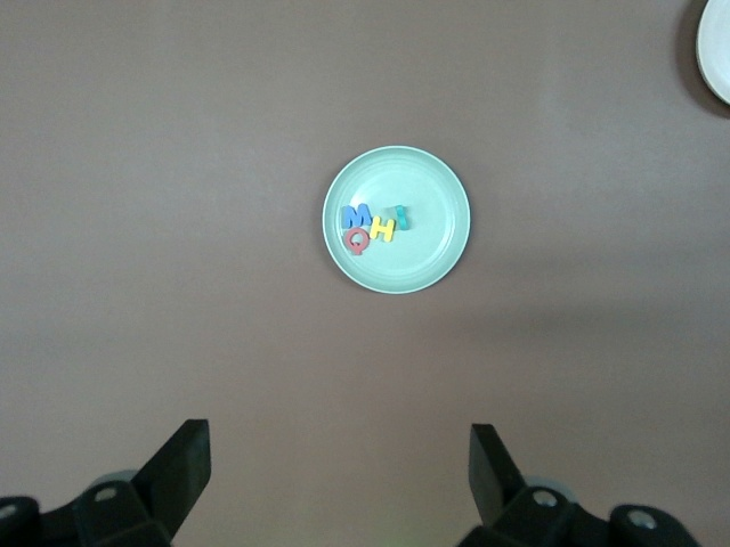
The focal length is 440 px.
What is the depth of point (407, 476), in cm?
68.0
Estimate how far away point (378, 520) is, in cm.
69.1
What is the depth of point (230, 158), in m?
0.619
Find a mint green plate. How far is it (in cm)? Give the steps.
Location: (386, 177)
Edge pixels: (396, 146), (396, 293)
Size in the image = 293 − 146 = 147 px
Physical size ≈ 20.0 cm
Distance = focal length × physical size ÷ size in the image = 440 × 20.0 ÷ 147 = 59.9 cm
